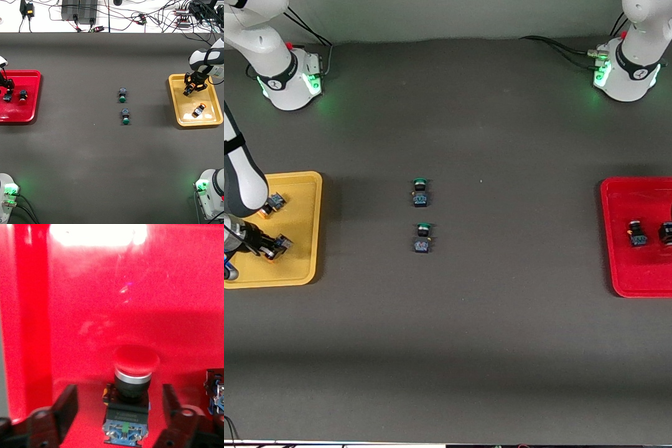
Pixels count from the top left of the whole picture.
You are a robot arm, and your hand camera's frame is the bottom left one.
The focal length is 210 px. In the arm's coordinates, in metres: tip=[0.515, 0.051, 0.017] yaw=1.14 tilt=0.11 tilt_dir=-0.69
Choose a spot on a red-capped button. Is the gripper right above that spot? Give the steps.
Red-capped button: pixel (130, 396)
Going straight down, the gripper lands at: (120, 402)
Gap right in the picture ≈ 0.008 m
Gap up in the picture ≈ 0.006 m
Picture right, in the arm's axes = (cos(yaw), sin(yaw)) = (cos(1.14), sin(1.14)) = (0.418, 0.909)
Picture up, in the arm's axes = (-sin(yaw), cos(yaw)) = (-0.909, 0.418)
Move = gap right · picture right + gap up · picture up = 0.008 · (0.418, 0.909) + 0.006 · (-0.909, 0.418) = (-0.002, 0.010) m
New position = tip + move = (0.515, 0.051) + (-0.002, 0.010) = (0.513, 0.061) m
Length of the move = √((-0.002)² + 0.010²) = 0.010 m
Lined up (within 0.02 m)? 0.010 < 0.02, so yes
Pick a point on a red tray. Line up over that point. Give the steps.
Red tray: pixel (20, 301)
Going straight down, the gripper lands at: (120, 402)
Gap right in the picture ≈ -0.070 m
Gap up in the picture ≈ 0.082 m
Picture right, in the arm's axes = (cos(yaw), sin(yaw)) = (cos(1.14), sin(1.14)) = (0.418, 0.909)
Picture up, in the arm's axes = (-sin(yaw), cos(yaw)) = (-0.909, 0.418)
Move = gap right · picture right + gap up · picture up = -0.070 · (0.418, 0.909) + 0.082 · (-0.909, 0.418) = (-0.104, -0.029) m
New position = tip + move = (0.515, 0.051) + (-0.104, -0.029) = (0.411, 0.022) m
Length of the move = √((-0.104)² + (-0.029)²) = 0.108 m
Lined up already (within 0.02 m)? 0.108 ≥ 0.02, so no
